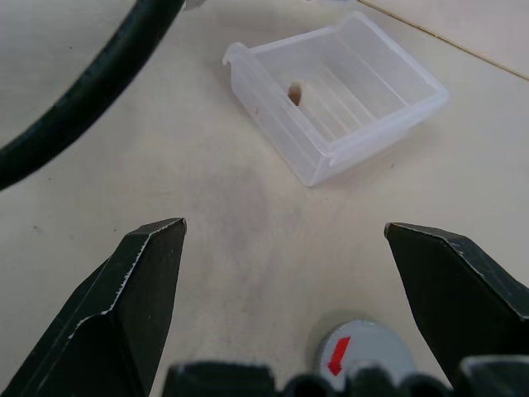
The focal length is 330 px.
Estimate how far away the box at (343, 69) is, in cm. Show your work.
Real span ≈ 10.5 cm
Edges: (263, 131), (388, 36)
Span in the image = sqrt((388 - 263)^2 + (131 - 36)^2) = 157 px
Depth = focal length * real span / span in the image = 330 * 10.5 / 157 = 22.1 cm
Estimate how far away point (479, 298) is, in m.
0.07
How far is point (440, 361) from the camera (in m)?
0.08
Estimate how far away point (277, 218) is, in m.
0.19
